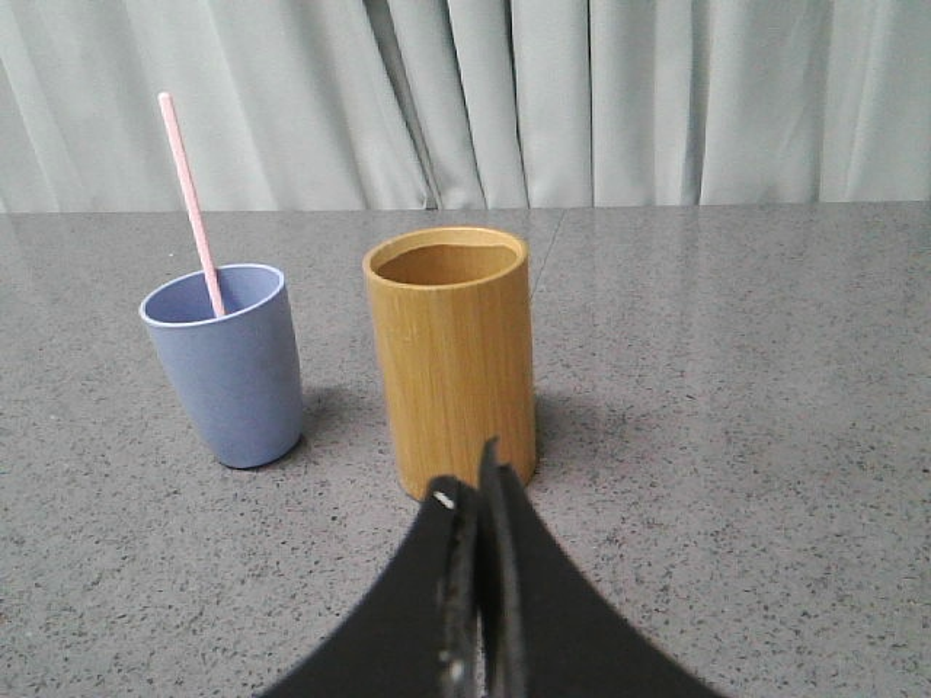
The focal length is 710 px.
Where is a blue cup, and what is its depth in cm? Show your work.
Pixel: (230, 364)
Edge pixels: (171, 381), (297, 353)
Span in pixels = sqrt((297 - 171)^2 + (381 - 353)^2) = 129 px
Actual span ≈ 7.0 cm
Distance = focal length * actual span / span in pixels = 710 * 7.0 / 129 = 38.5 cm
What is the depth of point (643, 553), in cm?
34.2
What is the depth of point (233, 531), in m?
0.384
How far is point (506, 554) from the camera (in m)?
0.086
